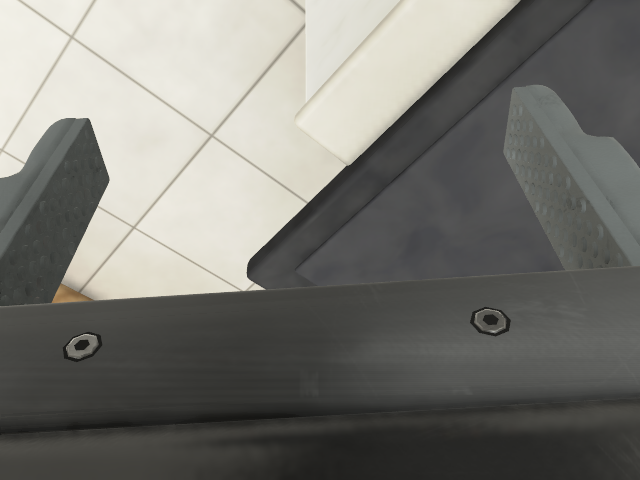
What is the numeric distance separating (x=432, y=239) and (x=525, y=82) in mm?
112

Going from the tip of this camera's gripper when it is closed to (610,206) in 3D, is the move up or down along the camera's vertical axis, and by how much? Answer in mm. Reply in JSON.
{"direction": "down", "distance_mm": 22}

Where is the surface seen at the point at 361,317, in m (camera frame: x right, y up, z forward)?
(0.005, -0.010, 0.074)

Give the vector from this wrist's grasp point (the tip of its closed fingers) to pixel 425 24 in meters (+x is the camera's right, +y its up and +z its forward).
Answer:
(0.060, 0.085, 0.150)

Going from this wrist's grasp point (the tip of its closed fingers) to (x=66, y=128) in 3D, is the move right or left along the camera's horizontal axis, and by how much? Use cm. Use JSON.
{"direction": "left", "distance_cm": 6.0}

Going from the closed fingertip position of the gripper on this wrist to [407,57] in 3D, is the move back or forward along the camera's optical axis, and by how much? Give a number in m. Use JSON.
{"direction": "forward", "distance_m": 0.161}

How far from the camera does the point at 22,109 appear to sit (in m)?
1.121

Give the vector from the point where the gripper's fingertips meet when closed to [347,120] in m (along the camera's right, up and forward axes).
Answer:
(0.021, 0.041, 0.183)

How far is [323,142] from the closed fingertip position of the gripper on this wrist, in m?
0.194

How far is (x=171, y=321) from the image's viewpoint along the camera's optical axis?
76 millimetres

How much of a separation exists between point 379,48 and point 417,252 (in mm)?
134

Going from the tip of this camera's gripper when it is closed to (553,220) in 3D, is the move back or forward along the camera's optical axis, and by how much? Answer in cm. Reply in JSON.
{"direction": "back", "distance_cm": 3.0}

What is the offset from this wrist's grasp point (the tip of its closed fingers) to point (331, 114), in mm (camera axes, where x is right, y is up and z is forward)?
(12, 44, 181)

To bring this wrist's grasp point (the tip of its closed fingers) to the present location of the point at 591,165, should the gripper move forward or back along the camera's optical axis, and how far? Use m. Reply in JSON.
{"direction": "back", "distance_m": 0.041}

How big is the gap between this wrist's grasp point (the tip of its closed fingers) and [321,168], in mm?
1059

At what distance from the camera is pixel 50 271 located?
0.129 metres

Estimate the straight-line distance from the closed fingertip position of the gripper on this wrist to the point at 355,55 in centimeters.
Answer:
17.9

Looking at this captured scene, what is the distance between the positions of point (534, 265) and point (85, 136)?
0.319 meters

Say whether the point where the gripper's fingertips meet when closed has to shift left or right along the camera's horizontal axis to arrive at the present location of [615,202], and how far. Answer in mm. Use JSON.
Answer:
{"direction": "right", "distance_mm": 60}

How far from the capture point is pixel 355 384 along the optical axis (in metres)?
0.066
